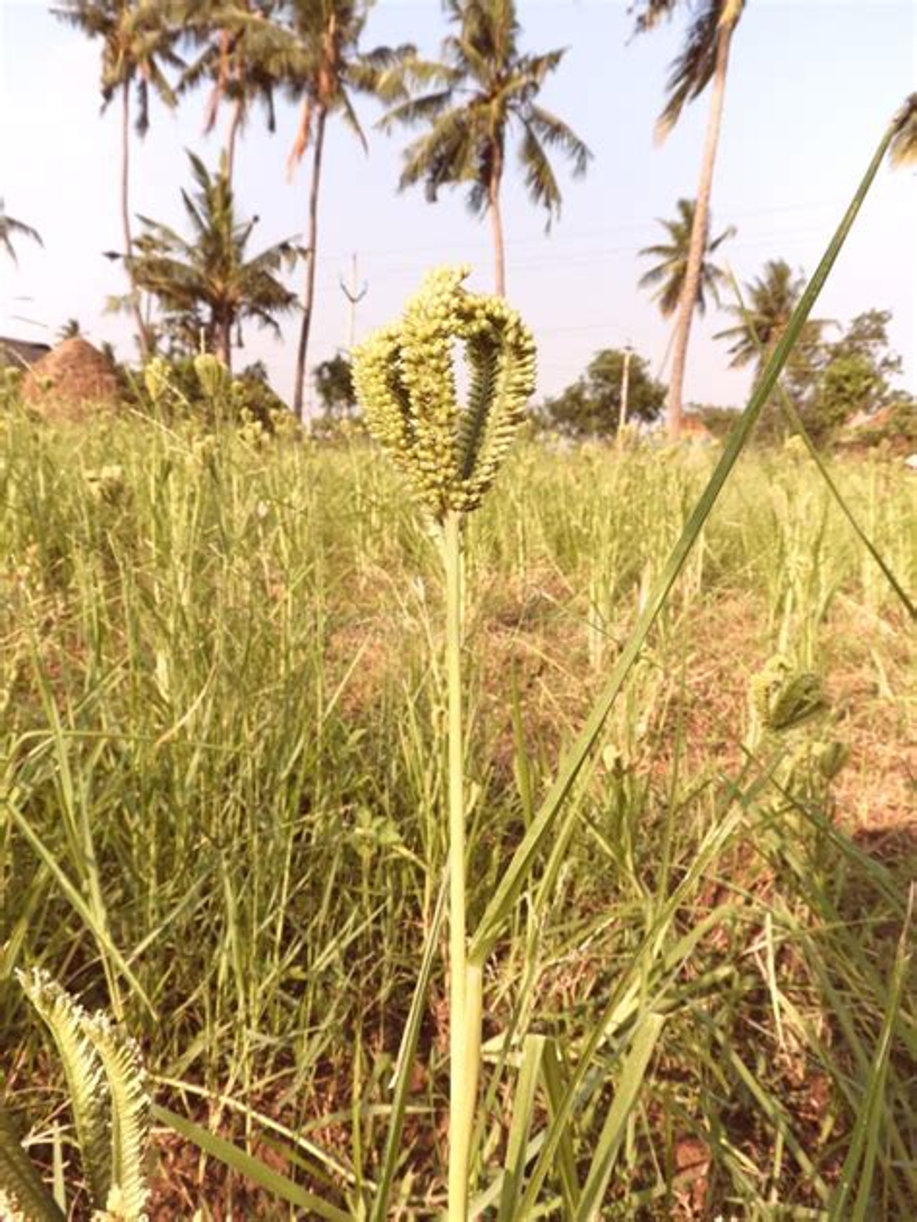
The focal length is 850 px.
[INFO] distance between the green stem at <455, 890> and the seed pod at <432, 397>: 16.7 cm.
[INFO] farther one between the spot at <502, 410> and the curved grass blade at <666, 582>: The spot at <502, 410>.
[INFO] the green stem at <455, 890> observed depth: 28.0 cm.
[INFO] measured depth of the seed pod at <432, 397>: 29.5 cm.
